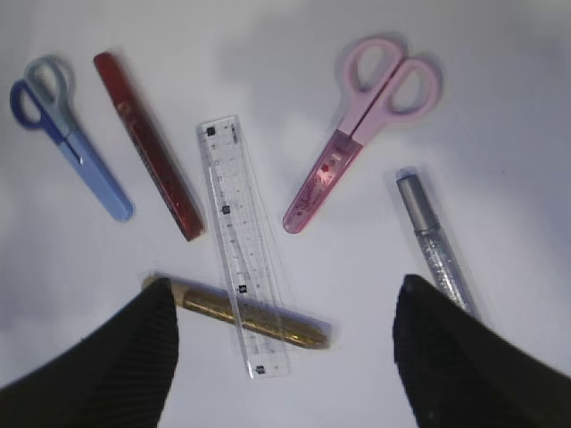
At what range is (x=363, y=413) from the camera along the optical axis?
0.276 m

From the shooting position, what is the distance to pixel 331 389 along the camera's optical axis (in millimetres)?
280

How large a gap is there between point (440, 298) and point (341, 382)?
19.7cm

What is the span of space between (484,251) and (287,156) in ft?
0.399

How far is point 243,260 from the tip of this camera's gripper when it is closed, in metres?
0.161

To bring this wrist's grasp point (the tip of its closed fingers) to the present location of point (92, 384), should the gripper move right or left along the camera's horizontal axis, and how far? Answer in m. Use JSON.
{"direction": "left", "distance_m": 0.030}

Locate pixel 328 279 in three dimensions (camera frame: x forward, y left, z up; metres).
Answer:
(0.268, -0.025, -0.051)

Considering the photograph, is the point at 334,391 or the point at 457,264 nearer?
the point at 457,264

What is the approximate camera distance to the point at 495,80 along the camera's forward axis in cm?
22.5

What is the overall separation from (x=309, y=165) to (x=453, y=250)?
94mm

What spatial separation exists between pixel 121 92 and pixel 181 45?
0.048m

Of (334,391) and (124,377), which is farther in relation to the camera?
(334,391)

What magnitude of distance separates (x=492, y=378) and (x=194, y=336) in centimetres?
26.2

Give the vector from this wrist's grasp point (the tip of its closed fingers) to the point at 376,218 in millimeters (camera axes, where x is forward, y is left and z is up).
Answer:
(132, -53, 13)

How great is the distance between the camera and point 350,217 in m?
0.258

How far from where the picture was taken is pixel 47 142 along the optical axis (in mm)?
317

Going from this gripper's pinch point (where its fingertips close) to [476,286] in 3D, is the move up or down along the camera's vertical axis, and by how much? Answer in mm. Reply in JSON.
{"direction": "down", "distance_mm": 24}

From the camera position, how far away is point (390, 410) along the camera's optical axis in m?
0.270

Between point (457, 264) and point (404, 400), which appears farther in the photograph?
point (404, 400)

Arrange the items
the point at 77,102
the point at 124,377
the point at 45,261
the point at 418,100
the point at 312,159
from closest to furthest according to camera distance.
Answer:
the point at 124,377 < the point at 418,100 < the point at 312,159 < the point at 77,102 < the point at 45,261

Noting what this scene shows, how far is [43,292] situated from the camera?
342mm

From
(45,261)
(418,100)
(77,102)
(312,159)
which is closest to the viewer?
(418,100)

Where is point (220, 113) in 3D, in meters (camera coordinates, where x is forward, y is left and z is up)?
(0.273, 0.042, 0.052)

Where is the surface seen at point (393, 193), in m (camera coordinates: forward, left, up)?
(0.249, -0.060, 0.002)

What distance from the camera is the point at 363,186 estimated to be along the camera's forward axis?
9.97 inches

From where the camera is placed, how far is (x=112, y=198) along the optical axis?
0.299m

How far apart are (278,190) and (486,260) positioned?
0.405 ft
